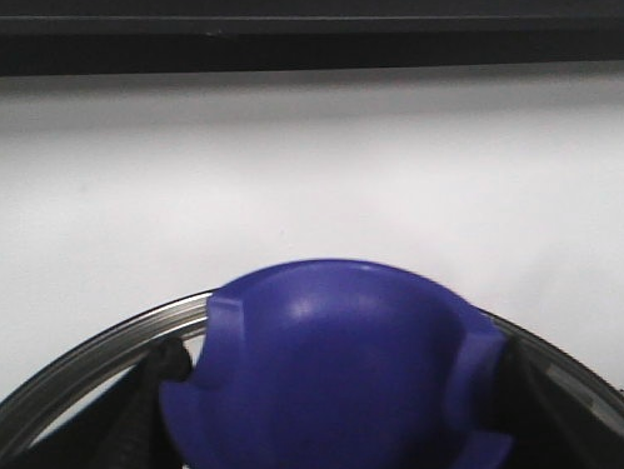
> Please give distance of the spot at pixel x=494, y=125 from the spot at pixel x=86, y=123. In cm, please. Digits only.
22.9
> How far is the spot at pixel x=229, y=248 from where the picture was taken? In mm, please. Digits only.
357
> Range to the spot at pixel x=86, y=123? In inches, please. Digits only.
11.9
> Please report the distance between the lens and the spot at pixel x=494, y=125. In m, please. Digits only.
0.368
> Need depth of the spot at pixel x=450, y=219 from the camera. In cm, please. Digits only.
39.2
